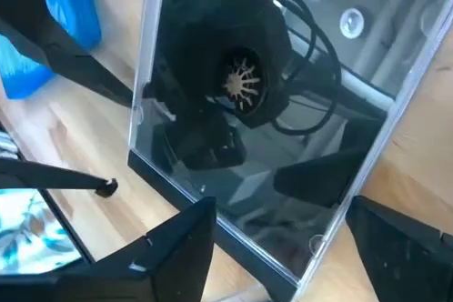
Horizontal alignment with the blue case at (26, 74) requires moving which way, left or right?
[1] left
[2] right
[1] left
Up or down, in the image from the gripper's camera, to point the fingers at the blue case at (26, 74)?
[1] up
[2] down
[1] up
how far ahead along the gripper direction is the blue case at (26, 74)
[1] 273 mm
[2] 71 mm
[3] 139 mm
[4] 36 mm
[3] 139 mm
